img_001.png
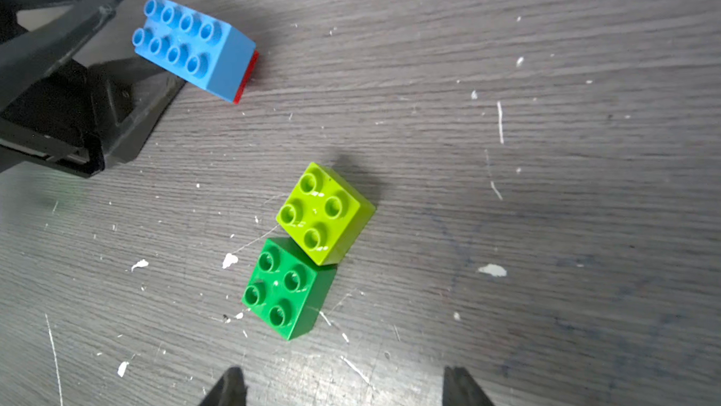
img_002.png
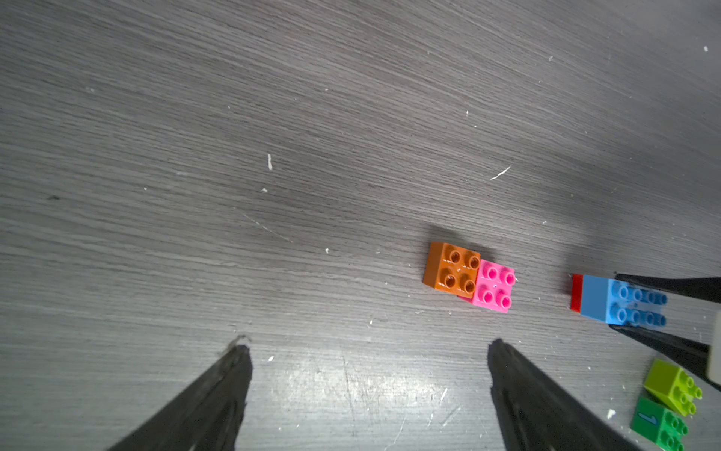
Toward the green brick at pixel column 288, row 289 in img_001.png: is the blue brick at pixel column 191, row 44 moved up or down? Down
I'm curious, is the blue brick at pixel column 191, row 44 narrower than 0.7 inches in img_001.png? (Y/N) N
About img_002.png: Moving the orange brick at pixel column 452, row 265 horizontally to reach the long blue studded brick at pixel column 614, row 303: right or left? Right
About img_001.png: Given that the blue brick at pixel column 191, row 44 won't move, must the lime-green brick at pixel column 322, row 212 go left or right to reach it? Left
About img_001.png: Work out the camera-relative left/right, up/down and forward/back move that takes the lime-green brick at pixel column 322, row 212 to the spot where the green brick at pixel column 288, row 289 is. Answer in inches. Left by 0.6 inches, down by 1.2 inches and back by 0.0 inches
